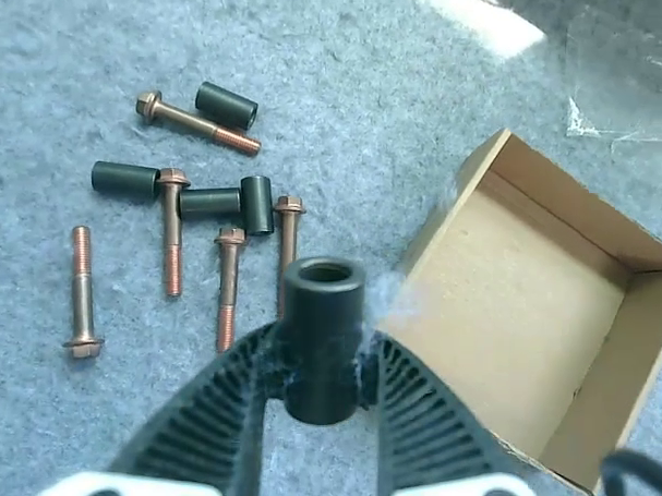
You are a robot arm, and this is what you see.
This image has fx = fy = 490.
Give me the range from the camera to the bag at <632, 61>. 36.0 cm from the camera.
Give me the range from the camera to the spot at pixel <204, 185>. 30.6 cm from the camera.
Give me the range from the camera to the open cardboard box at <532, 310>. 32.2 cm from the camera.
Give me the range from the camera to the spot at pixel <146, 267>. 29.5 cm from the camera.
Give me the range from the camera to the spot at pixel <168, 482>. 7.9 cm from the camera.
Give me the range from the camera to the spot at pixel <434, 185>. 32.7 cm from the camera.
